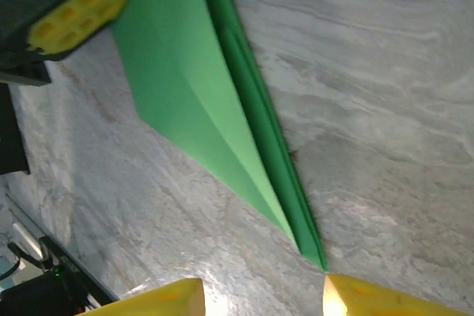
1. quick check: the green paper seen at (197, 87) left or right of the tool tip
left
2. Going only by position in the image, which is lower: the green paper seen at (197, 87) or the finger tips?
the finger tips
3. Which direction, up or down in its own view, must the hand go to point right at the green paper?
up
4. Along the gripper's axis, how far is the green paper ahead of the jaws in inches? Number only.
3.1
